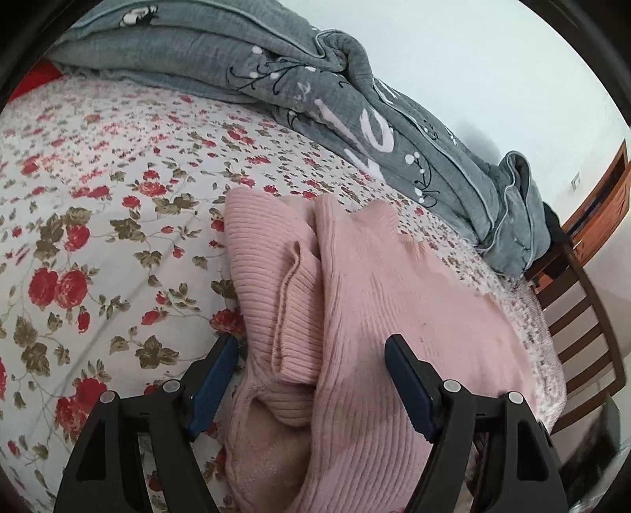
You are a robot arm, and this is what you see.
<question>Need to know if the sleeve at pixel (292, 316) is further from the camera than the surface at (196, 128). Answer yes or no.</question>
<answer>No.</answer>
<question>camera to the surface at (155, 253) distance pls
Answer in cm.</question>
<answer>Around 11.9 centimetres.</answer>
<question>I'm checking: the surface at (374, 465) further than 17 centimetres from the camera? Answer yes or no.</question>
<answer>No.</answer>
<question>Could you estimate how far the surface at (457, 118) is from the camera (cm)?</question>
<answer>Around 61.0 centimetres.</answer>
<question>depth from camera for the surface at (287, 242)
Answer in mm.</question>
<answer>Around 131 millimetres.</answer>
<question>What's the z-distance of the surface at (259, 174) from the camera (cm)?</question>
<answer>Around 23.8 centimetres.</answer>
